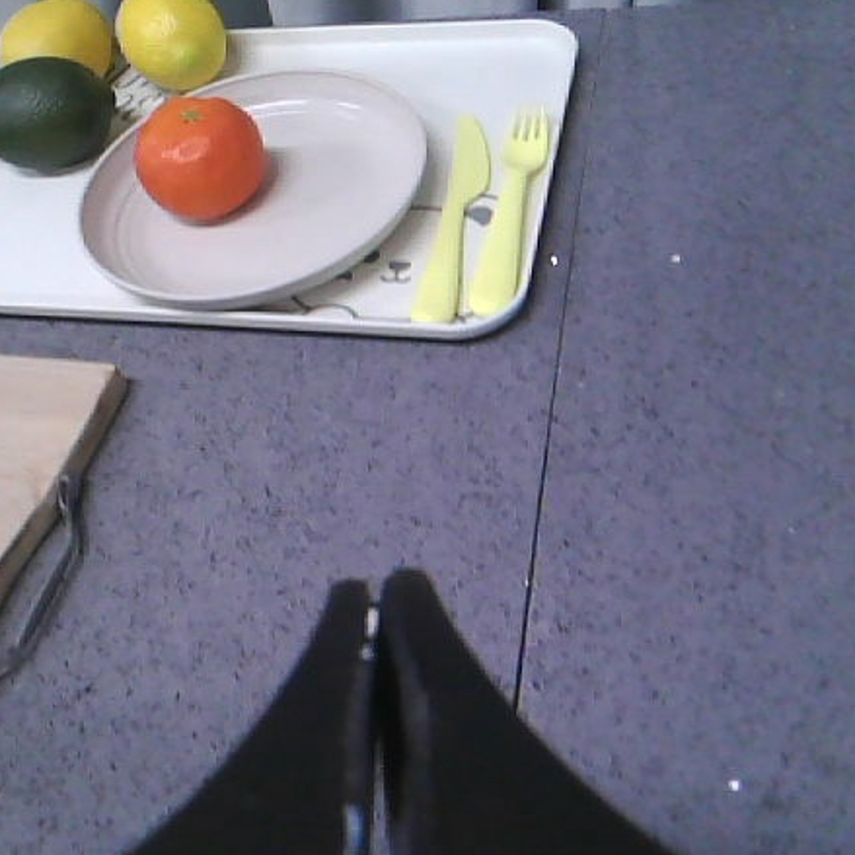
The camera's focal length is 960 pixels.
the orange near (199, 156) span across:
70 mm
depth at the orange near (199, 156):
507 mm
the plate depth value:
577 mm
